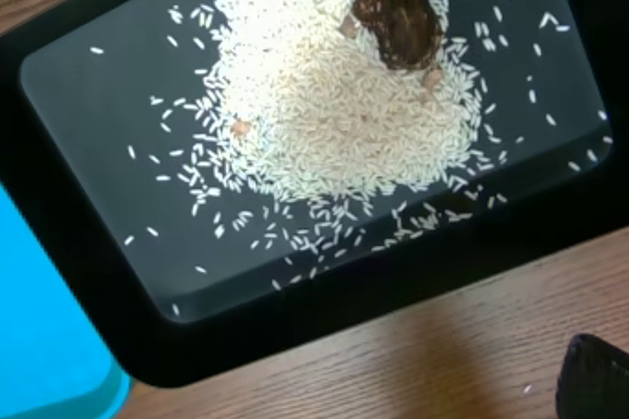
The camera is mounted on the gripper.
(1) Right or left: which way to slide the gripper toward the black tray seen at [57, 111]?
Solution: left
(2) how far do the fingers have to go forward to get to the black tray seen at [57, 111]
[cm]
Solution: 20.4 cm
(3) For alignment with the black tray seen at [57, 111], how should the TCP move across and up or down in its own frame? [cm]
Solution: left 10.7 cm, then down 3.6 cm
